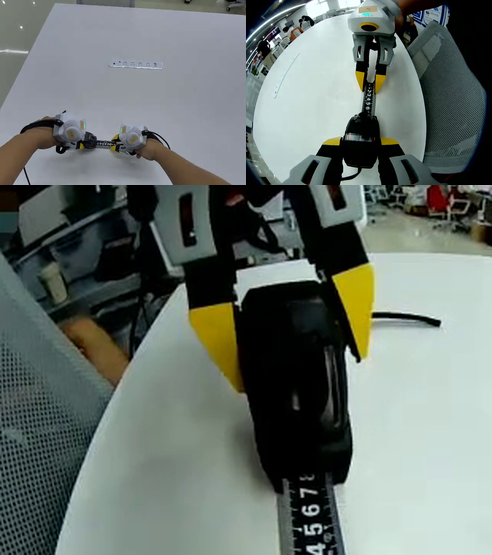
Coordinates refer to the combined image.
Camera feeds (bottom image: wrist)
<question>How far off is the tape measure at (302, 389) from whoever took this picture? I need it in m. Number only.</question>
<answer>0.136</answer>
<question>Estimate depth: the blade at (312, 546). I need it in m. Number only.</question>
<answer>0.117</answer>
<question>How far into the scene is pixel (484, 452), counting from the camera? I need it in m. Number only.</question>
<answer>0.147</answer>
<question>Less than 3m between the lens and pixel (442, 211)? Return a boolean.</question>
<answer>false</answer>
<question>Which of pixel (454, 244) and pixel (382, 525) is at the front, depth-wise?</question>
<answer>pixel (382, 525)</answer>
